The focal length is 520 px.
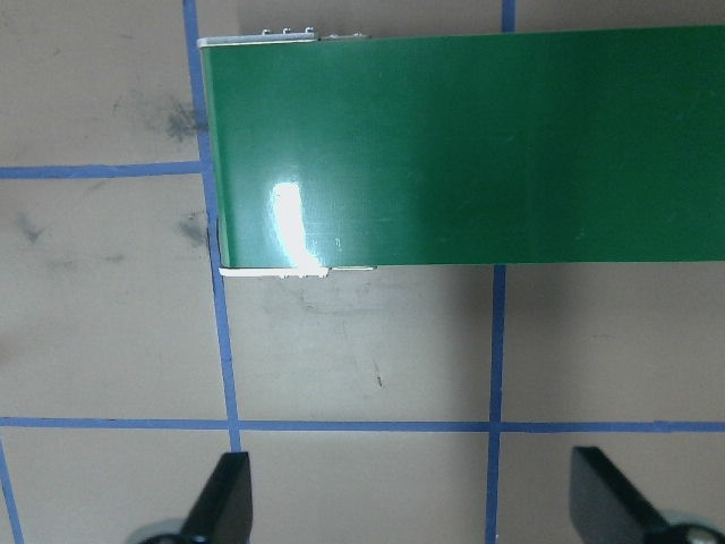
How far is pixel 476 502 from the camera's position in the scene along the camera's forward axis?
49.4 cm

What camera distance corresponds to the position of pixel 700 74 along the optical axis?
0.33 meters

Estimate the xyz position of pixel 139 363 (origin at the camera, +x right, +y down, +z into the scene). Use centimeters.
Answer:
(-21.0, 8.5, 48.4)

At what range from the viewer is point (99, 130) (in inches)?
17.11

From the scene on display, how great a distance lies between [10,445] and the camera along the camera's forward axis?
516 mm

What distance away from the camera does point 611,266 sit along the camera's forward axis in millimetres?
432

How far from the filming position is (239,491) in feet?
0.44

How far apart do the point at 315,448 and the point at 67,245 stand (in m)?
0.29

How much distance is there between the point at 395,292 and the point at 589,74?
21.9 centimetres

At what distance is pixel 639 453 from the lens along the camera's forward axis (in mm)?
471

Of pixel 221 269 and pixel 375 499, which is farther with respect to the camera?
pixel 375 499

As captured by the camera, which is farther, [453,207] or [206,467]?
[206,467]

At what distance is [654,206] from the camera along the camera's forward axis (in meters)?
0.35

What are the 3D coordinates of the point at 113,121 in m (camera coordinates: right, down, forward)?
(-0.209, -0.123, 0.432)

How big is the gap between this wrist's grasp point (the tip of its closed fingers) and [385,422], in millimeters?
330

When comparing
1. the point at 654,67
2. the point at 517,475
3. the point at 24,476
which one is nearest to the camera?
the point at 654,67

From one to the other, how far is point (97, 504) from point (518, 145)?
52.1 centimetres

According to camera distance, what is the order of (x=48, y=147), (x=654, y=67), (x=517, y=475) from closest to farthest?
(x=654, y=67), (x=48, y=147), (x=517, y=475)

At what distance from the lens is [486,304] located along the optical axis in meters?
0.45

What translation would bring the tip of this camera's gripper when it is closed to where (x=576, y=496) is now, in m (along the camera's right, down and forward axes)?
(0.045, 0.003, -0.018)

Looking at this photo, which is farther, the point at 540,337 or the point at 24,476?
the point at 24,476

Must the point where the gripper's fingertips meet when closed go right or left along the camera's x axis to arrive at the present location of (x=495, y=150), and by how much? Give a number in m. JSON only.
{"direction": "right", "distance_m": 0.074}

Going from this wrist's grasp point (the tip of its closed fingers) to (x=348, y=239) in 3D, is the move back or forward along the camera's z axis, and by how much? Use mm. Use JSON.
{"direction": "forward", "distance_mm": 210}

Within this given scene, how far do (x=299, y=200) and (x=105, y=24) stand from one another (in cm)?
22.1

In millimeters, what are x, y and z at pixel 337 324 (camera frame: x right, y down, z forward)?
(-27, 47, 461)

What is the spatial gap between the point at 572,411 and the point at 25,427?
0.52 m

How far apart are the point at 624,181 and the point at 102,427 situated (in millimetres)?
500
